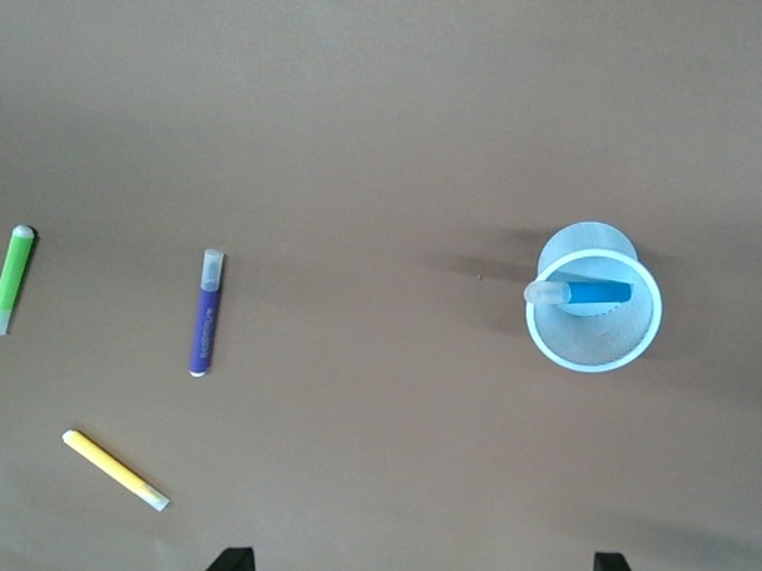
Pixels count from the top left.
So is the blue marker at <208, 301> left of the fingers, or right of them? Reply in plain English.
My answer: left.
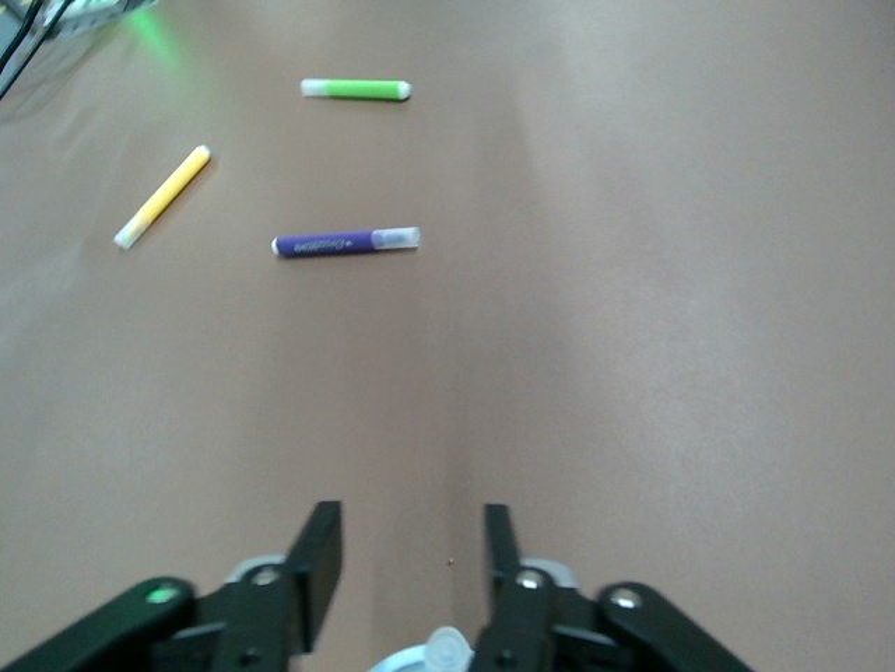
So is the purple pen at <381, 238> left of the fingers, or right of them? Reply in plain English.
My answer: left.
